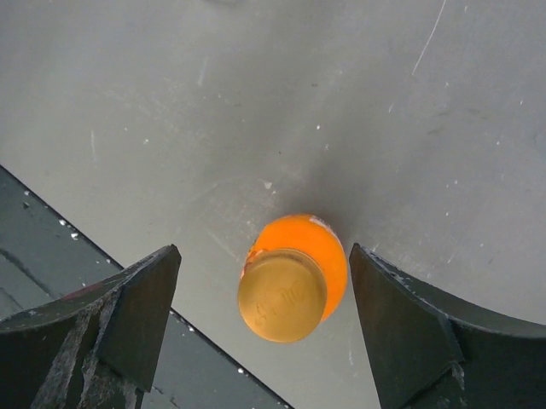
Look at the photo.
**Question:** in the photo, which way should the gripper shift sideways to get out of the way of the short orange bottle?
**Answer:** left

**Question:** If the short orange bottle at (293, 283) marks the destination, how far should the cap at (281, 297) travel left/right, up/down and forward/back as the camera sees it? Report lengths in centimeters.
**Answer:** 0.5 cm to the right / 0.6 cm up / 0.1 cm back

